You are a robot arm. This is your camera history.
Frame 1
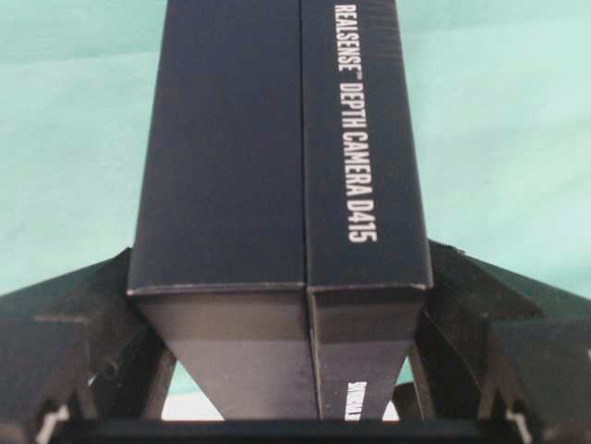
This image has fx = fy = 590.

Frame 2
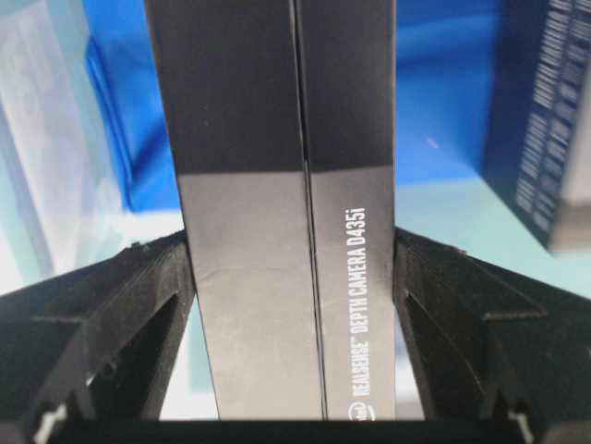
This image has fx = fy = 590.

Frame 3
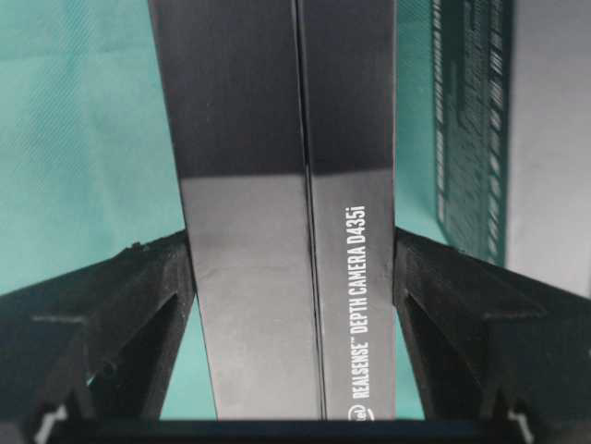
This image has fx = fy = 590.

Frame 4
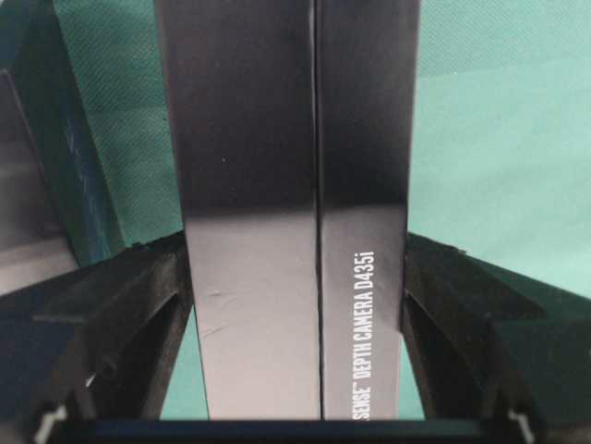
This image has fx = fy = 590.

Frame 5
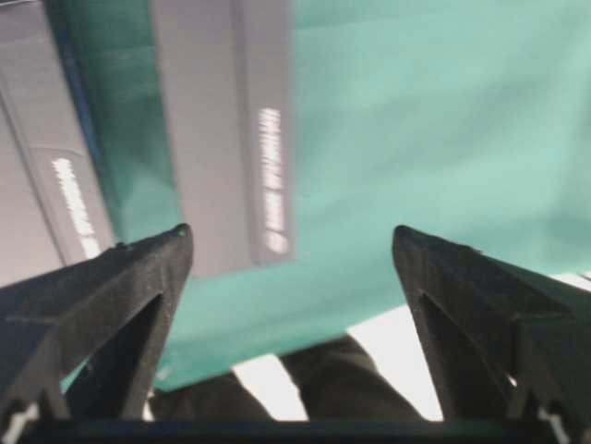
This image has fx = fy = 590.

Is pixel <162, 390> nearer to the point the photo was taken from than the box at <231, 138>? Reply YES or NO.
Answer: NO
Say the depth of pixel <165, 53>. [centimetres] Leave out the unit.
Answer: 22.2
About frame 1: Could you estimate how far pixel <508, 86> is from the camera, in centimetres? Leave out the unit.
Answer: 31.2
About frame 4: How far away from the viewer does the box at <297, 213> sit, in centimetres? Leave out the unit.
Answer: 13.3
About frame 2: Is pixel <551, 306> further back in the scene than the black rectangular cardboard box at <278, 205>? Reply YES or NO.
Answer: NO
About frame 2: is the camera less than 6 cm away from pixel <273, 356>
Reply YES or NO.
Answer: NO
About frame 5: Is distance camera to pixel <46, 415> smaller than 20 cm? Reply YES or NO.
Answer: YES
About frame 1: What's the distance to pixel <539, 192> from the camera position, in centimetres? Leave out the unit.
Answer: 35.4
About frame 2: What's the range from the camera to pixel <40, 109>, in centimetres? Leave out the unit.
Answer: 20.2
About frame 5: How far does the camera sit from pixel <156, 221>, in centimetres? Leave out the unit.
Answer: 35.0
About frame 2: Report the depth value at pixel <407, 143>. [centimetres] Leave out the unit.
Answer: 32.0
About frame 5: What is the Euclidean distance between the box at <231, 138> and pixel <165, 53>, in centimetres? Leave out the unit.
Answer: 4.5
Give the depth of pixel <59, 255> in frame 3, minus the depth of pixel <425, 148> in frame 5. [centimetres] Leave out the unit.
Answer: -10.8
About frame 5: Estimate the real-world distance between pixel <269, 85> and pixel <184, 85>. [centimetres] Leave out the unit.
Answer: 3.4
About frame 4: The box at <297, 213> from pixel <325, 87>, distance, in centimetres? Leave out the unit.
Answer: 2.9
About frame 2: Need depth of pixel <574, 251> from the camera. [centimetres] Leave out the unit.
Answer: 25.9
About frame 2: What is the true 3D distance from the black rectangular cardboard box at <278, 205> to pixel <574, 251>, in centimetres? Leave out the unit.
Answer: 18.4
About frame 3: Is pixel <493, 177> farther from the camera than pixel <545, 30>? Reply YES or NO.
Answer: YES
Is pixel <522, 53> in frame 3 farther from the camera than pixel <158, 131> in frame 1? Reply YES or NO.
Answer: YES
